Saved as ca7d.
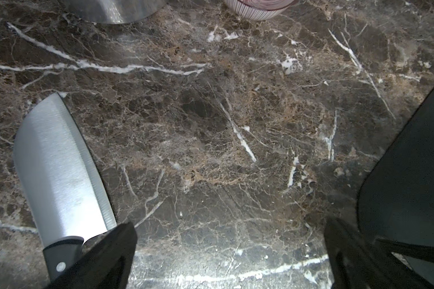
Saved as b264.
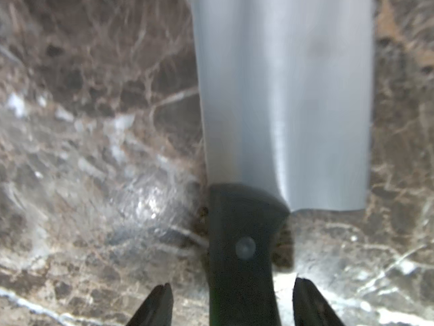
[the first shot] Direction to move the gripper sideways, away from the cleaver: right.
